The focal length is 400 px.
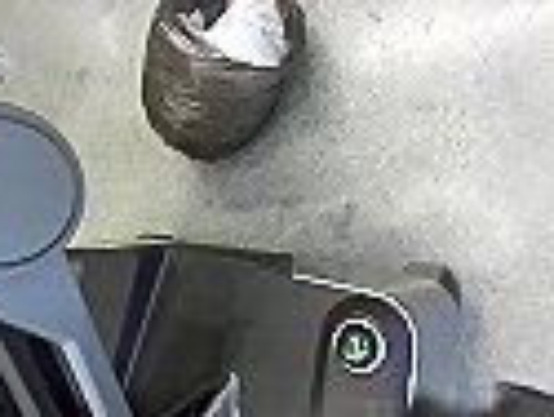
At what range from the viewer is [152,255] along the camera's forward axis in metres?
0.643

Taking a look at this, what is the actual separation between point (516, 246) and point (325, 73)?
0.461m

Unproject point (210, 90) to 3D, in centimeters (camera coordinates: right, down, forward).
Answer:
(-10.3, -18.5, 63.8)

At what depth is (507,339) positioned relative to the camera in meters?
0.557

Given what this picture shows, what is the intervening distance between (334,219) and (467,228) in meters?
0.229

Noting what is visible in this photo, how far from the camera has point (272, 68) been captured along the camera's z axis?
650mm

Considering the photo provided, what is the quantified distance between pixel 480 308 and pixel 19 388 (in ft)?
1.858

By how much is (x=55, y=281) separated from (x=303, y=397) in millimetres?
262

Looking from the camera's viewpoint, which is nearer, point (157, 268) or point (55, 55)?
point (157, 268)

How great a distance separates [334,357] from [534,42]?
1.835 ft

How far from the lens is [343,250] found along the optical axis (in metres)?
0.716

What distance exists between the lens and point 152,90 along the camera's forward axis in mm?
687

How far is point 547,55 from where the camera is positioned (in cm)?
57.4

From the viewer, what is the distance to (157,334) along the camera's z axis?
1.972 feet

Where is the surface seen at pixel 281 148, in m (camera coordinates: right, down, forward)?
(0.010, -0.121, 0.812)

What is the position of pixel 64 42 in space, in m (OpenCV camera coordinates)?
(-0.674, -0.532, 1.333)

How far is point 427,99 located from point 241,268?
16.47 inches

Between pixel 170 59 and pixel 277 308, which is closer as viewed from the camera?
pixel 277 308

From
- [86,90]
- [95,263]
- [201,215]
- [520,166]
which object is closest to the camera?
[520,166]

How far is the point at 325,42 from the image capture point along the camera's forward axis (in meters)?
0.783

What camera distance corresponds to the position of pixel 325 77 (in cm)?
77.4

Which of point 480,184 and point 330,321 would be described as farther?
point 480,184

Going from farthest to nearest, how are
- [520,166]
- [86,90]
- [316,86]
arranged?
[86,90] > [316,86] > [520,166]
